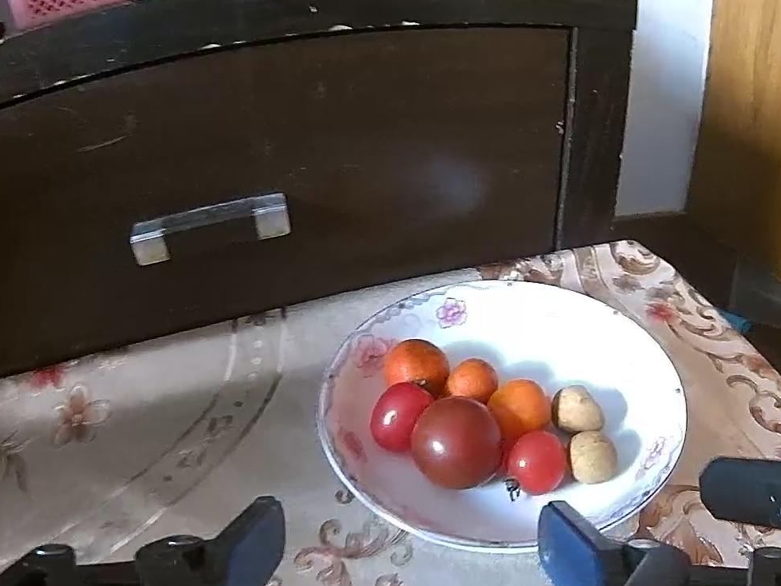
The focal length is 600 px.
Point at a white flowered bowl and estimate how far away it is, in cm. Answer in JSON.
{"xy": [605, 329], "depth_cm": 32.7}
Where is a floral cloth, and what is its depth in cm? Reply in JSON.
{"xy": [125, 457], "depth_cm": 30.7}
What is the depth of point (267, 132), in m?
0.306
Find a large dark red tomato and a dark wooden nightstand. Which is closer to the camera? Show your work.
Large dark red tomato: pixel (455, 443), depth ≈ 25.6 cm
Dark wooden nightstand: pixel (213, 153), depth ≈ 30.4 cm
Depths: 25.6 < 30.4
Answer: large dark red tomato
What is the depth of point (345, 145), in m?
0.324
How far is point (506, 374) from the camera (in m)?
0.337
